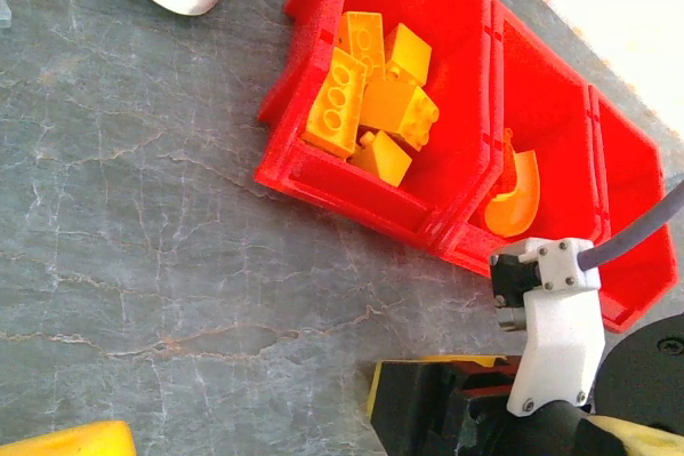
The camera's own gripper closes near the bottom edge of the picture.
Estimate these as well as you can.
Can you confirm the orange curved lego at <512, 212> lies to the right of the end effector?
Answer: yes
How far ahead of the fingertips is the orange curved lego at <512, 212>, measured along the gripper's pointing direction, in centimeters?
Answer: 25.9 cm
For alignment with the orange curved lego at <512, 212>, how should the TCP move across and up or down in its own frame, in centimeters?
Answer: right: 12.1 cm, down: 3.2 cm
